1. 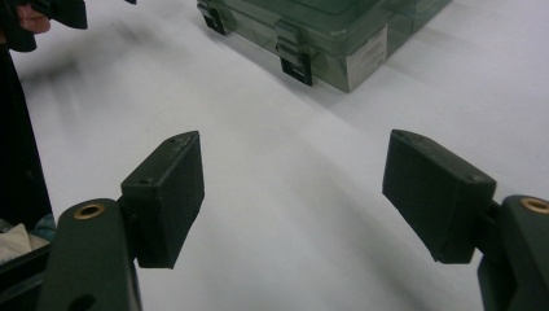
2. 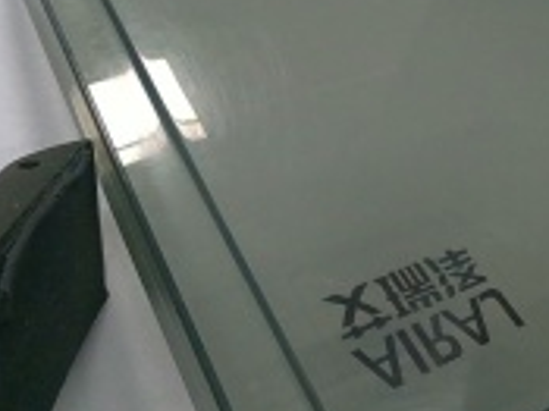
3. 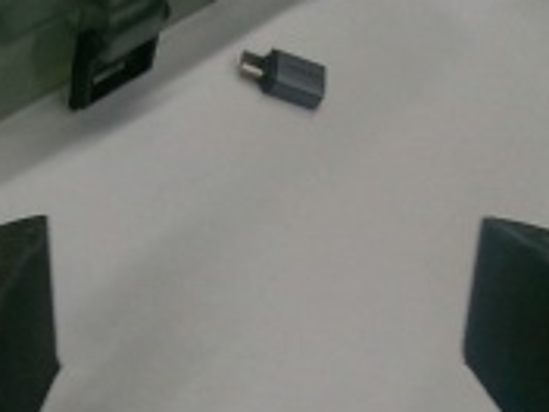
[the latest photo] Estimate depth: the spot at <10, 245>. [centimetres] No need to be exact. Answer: 9 centimeters.
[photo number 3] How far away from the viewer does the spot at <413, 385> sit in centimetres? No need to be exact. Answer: 18 centimeters.
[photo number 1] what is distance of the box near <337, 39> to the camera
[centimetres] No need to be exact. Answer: 15 centimeters.
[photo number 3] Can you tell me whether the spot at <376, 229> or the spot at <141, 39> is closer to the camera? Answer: The spot at <141, 39>.
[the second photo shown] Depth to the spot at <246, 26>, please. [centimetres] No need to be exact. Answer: 13 centimeters.
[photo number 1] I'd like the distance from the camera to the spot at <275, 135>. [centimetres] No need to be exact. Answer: 18 centimeters.
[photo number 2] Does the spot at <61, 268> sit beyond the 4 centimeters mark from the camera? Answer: Yes.
